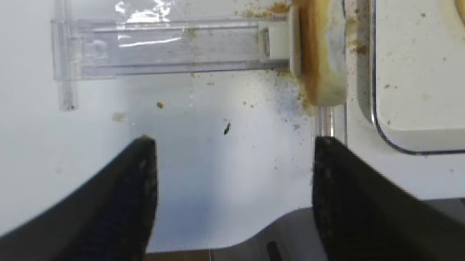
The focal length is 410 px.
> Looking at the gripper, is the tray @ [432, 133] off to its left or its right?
Right
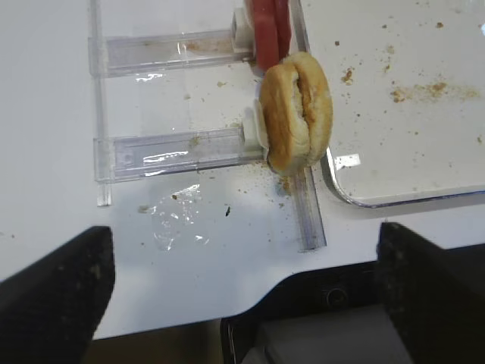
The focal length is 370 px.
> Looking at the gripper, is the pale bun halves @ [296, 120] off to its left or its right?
Right
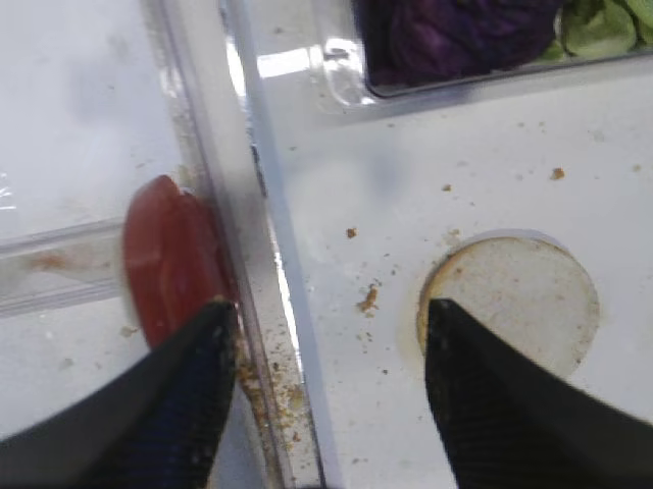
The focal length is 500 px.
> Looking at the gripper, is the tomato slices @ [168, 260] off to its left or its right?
Left
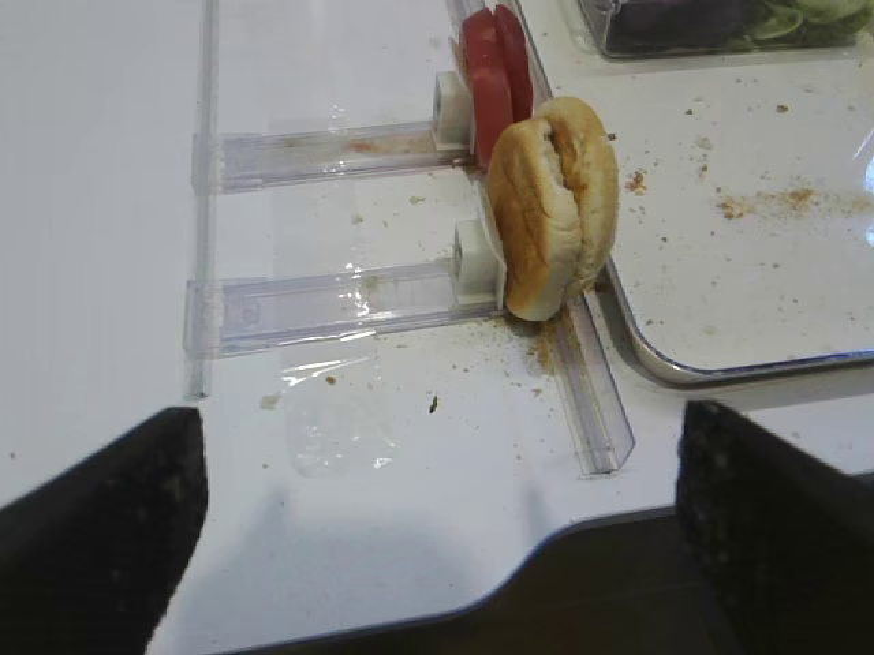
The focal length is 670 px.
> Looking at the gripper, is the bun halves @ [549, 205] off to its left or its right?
Right
